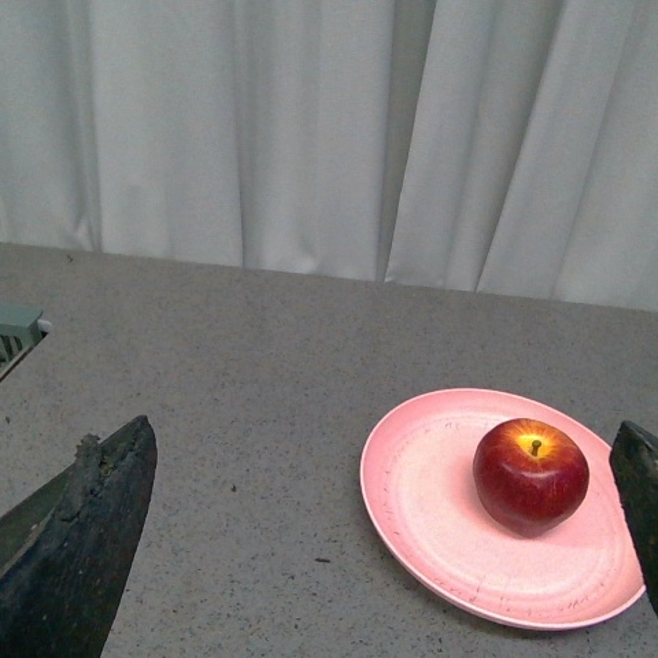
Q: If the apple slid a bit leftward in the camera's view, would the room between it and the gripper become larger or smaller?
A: smaller
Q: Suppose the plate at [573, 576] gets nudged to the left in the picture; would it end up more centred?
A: yes
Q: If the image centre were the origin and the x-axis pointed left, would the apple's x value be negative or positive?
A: negative
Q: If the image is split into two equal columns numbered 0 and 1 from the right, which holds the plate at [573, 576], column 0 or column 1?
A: column 0
